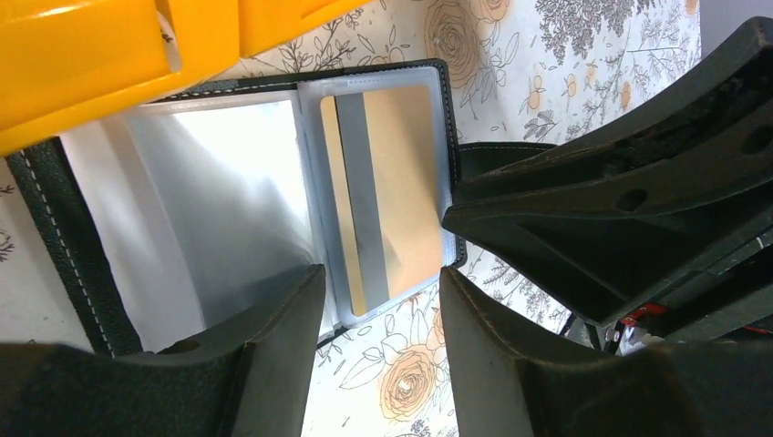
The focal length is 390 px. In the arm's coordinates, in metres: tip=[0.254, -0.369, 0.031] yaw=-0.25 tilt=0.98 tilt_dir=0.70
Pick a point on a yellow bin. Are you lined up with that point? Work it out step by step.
Yellow bin: at (87, 66)
Where the gripper would land, going straight down: (366, 266)
Gap right in the image ≈ -0.087 m
Gap up in the image ≈ 0.057 m
Image right, in the arm's axes = (cos(yaw), sin(yaw)) = (cos(-0.25), sin(-0.25)) = (0.969, -0.247)
Image up, in the arm's axes = (-sin(yaw), cos(yaw)) = (0.247, 0.969)
Move = gap right * image right + gap up * image up = -0.087 * (0.969, -0.247) + 0.057 * (0.247, 0.969) = (-0.070, 0.077) m
Target = tip + move = (0.254, -0.369) + (-0.070, 0.077) = (0.184, -0.292) m
Length of the move = sqrt((-0.070)^2 + 0.077^2) = 0.104 m
Lined up (within 0.02 m)? 0.104 >= 0.02, so no
